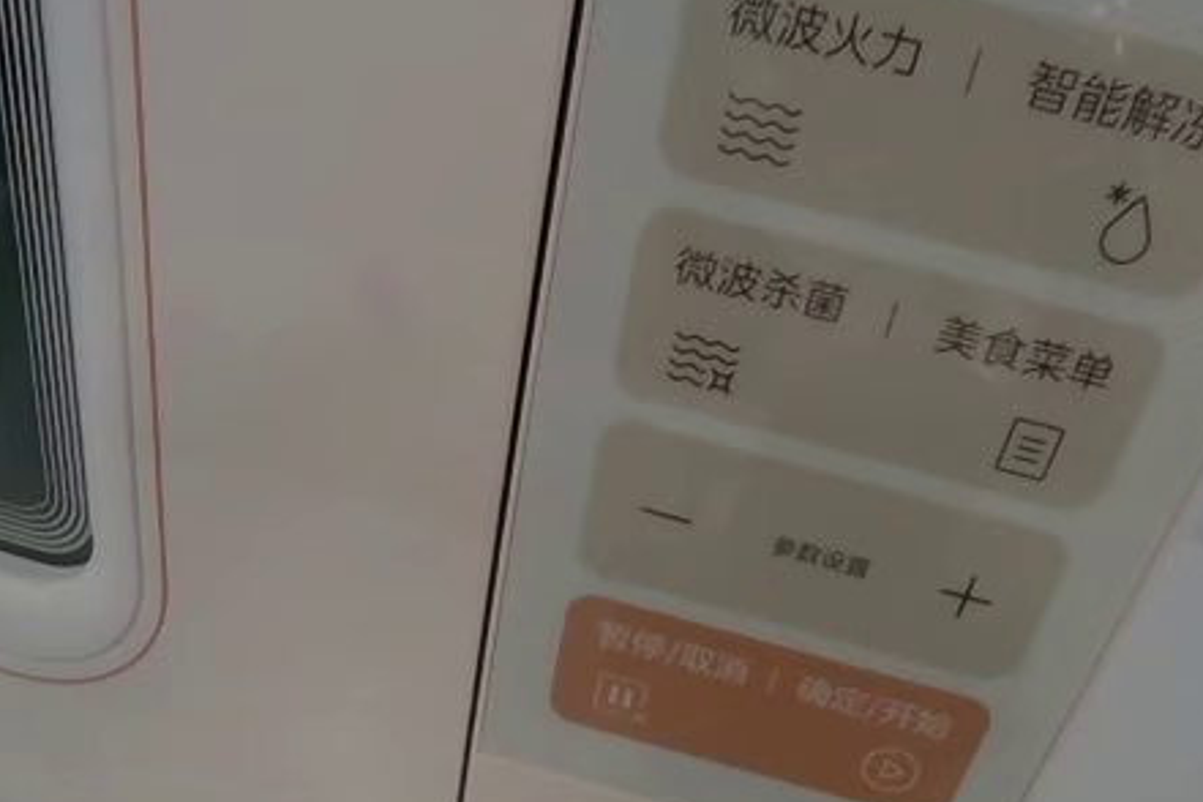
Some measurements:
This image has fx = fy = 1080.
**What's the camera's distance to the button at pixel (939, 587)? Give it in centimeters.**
Roughly 13.3cm from the viewpoint.

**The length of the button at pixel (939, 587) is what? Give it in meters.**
Approximately 0.058m.

